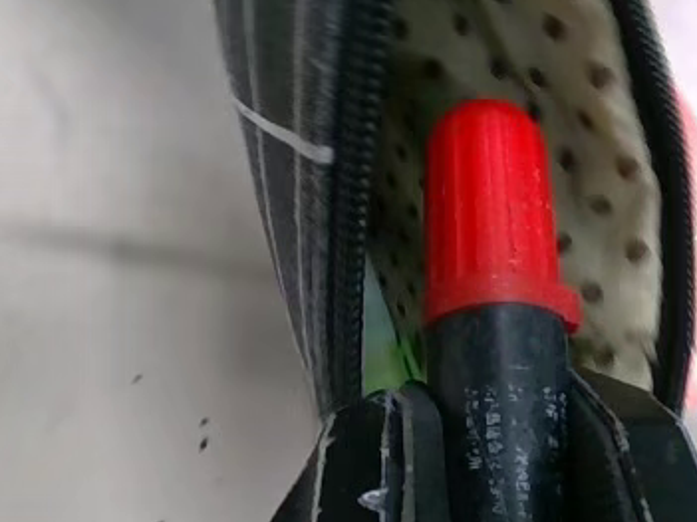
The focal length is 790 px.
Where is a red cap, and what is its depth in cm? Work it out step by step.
Pixel: (489, 207)
Edges: (427, 214), (553, 214)
Apparent span = 553 - 427 = 126 px
Real span ≈ 1.6 cm
Depth = focal length * real span / apparent span = 790 * 1.6 / 126 = 10.0 cm
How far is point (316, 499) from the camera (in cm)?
7.0
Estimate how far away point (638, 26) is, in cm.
10.2
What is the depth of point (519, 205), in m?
0.09
